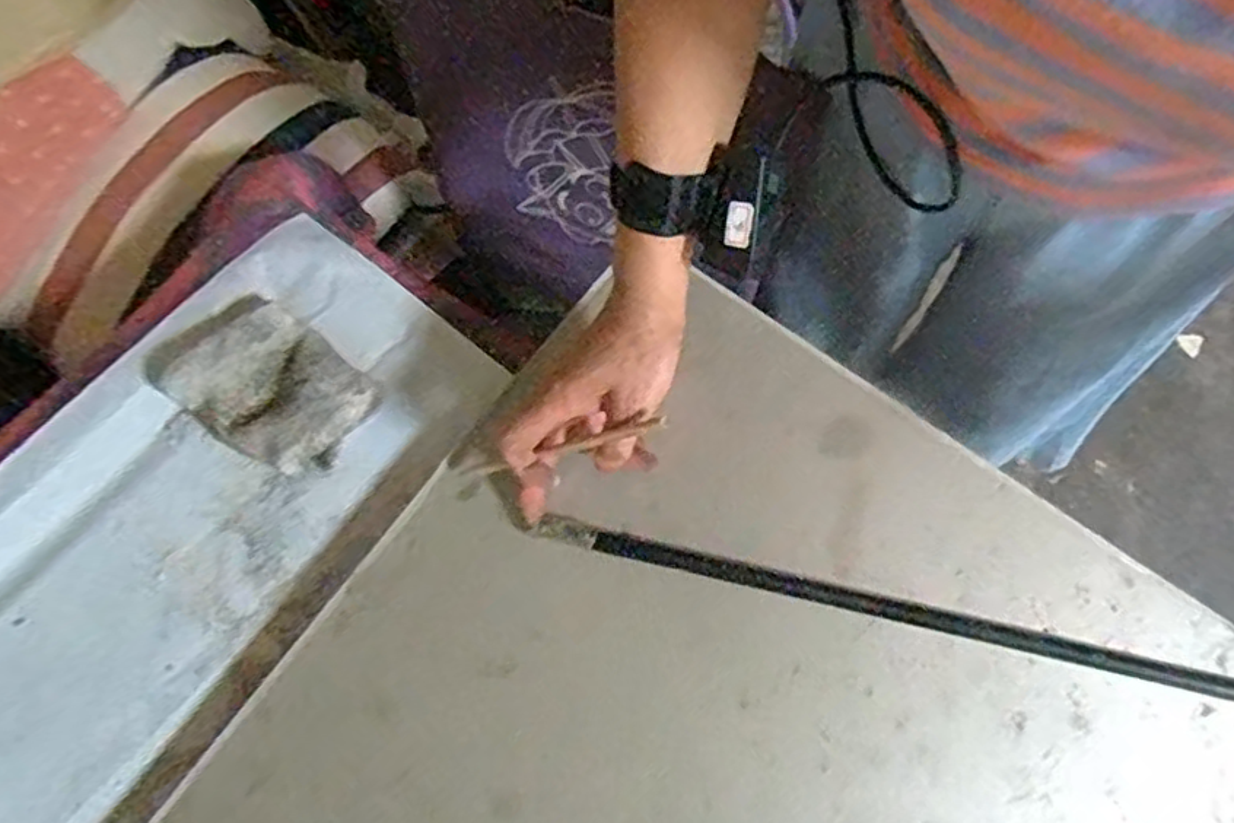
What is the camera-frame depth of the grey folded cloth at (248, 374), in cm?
60.1
